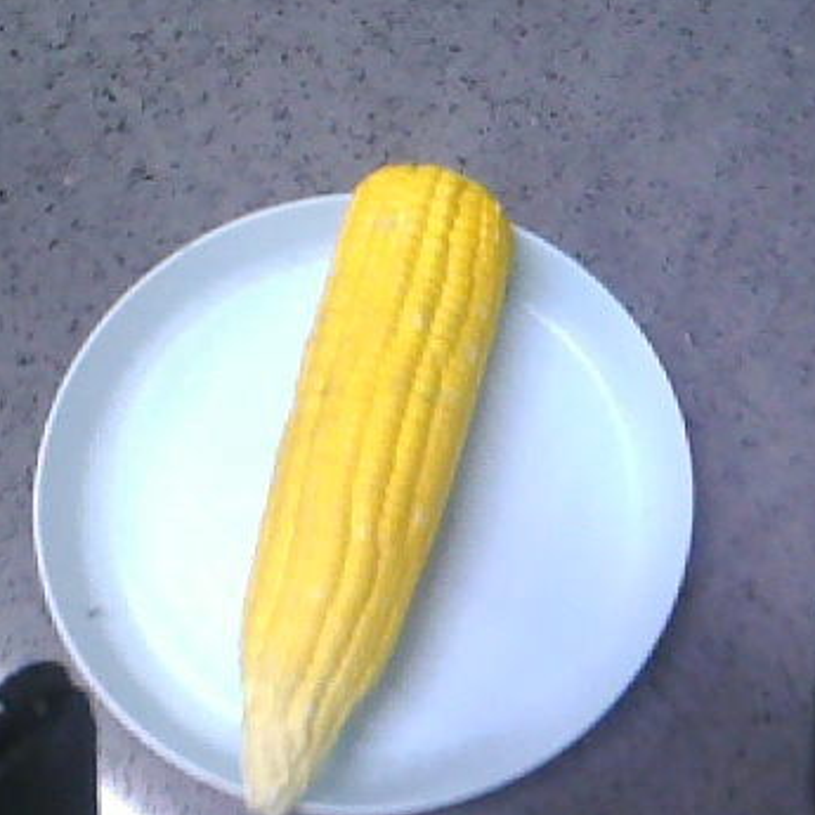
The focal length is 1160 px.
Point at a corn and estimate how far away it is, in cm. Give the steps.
Pixel: (405, 329)
Endpoints: (275, 470), (441, 516)
Span in the image = √((441 − 275)² + (516 − 470)²) = 172 px
Physical span ≈ 4.6 cm
Distance = focal length × physical span ÷ span in the image = 1160 × 4.6 ÷ 172 = 31.0 cm
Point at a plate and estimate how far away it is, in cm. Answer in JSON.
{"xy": [551, 582], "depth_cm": 33.4}
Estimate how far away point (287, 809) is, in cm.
29.1
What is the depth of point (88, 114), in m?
0.388
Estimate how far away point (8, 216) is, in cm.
37.5
